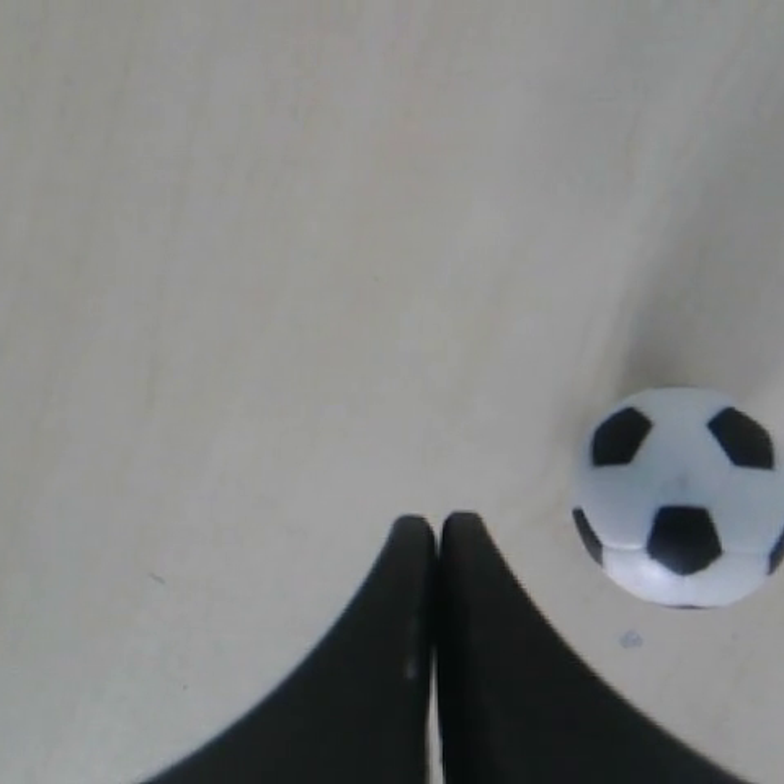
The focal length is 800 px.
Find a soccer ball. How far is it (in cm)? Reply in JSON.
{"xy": [685, 498], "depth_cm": 11.2}
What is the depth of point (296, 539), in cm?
15.0
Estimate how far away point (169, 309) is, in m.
0.137
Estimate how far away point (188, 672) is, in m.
0.158
